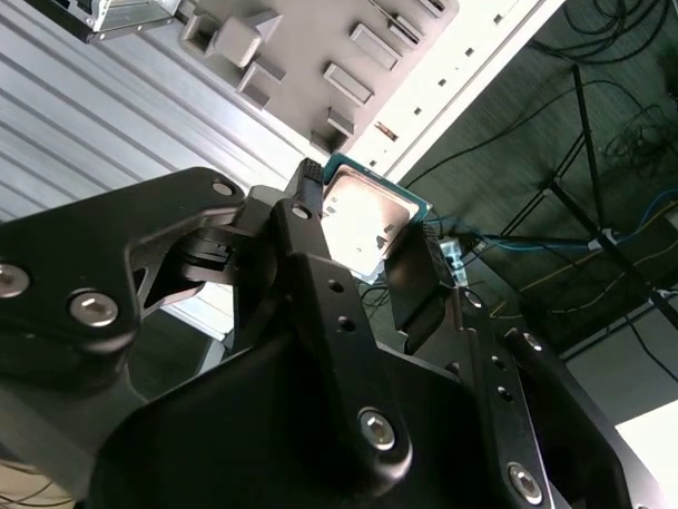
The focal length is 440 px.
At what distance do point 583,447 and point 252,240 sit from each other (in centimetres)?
8.8

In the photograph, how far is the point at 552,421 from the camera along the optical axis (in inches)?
4.11

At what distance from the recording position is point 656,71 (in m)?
1.24

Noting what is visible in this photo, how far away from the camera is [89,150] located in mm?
541

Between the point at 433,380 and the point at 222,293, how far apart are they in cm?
59.6

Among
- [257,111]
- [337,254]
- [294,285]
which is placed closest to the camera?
[294,285]

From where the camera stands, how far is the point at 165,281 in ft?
0.34

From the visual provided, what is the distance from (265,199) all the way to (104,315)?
6.4cm

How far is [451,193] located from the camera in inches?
57.71

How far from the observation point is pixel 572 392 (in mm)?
106

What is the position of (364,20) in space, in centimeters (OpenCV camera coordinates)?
(2.6, -23.9, 44.5)

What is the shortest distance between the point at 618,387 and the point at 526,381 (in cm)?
138.1

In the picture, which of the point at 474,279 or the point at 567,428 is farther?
the point at 474,279

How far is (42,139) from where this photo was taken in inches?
21.09

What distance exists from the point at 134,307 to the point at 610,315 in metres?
1.51

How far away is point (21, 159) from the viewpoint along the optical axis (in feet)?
1.81

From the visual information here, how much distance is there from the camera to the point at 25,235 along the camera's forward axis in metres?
0.07

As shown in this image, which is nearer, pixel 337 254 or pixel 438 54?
pixel 337 254

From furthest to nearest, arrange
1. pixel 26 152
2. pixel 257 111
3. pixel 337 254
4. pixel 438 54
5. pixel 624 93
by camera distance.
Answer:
pixel 624 93, pixel 26 152, pixel 257 111, pixel 438 54, pixel 337 254

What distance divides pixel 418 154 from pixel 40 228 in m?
0.49

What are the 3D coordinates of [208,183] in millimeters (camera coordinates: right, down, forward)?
(-31, -17, 106)

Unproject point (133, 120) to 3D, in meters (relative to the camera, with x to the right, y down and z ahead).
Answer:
(-0.245, -0.159, 0.518)

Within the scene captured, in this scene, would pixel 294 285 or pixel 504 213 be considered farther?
pixel 504 213
